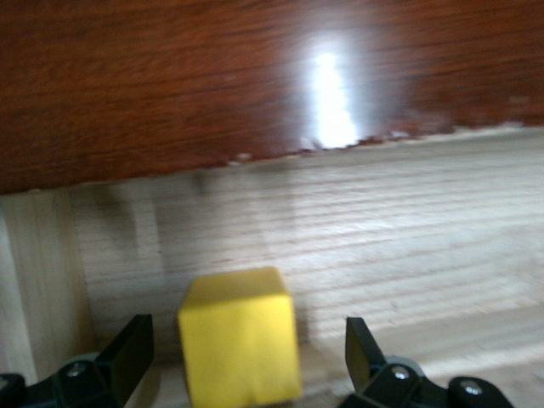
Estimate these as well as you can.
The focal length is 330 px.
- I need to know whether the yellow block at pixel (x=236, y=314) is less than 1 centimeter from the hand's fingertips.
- Nope.
